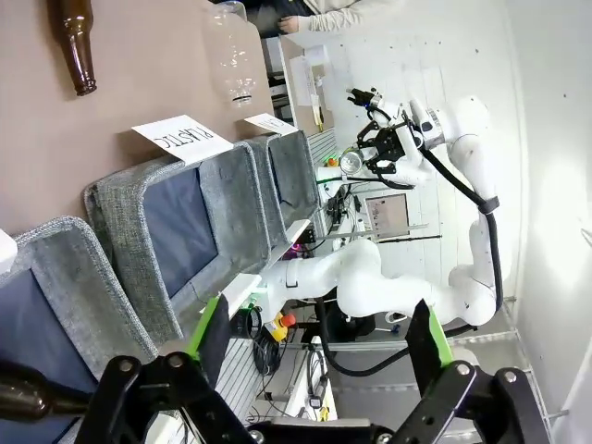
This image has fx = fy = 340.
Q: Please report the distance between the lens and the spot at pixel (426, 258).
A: It's roughly 147.2 in from the lens.
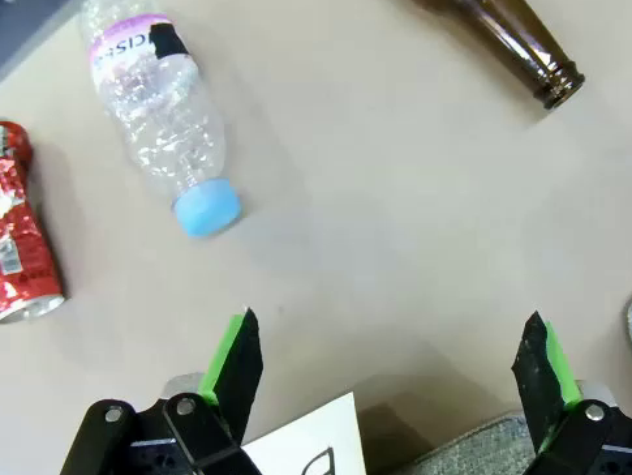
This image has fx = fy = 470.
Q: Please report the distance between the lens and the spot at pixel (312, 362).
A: It's roughly 9.8 in from the lens.
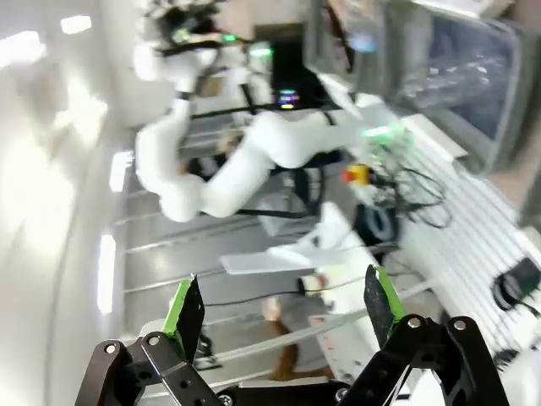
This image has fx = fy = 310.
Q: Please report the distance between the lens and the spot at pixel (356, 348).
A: It's roughly 41.4 in from the lens.
